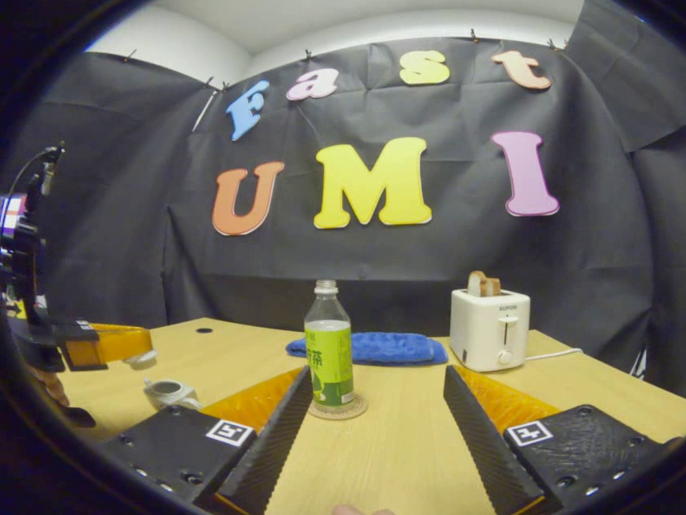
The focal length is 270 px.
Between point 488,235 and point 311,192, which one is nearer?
point 488,235

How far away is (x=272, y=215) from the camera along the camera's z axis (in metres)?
0.869

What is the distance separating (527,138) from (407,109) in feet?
1.395

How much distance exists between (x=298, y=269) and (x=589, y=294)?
2.900ft

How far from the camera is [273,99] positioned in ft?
3.284

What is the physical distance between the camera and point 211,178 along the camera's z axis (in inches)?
40.23

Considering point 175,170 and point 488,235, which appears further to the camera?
point 175,170

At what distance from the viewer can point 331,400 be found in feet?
0.988

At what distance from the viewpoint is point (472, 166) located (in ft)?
2.111

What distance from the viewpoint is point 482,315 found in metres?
0.394

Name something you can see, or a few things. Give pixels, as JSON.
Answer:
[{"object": "water bottle", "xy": [329, 355]}, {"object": "lid", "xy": [139, 359]}, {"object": "teapot", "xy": [171, 394]}, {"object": "tabletop", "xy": [395, 462]}]

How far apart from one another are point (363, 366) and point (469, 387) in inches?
16.77

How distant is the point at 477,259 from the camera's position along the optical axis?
2.028ft

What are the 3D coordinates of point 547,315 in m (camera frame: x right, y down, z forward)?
(0.552, 0.185, 0.537)

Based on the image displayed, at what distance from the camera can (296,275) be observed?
2.638ft

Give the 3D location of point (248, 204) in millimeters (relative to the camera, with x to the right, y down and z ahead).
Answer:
(-356, -218, 913)

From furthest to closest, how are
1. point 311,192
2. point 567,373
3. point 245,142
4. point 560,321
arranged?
point 245,142 > point 311,192 > point 560,321 > point 567,373

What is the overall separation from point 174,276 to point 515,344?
49.10 inches
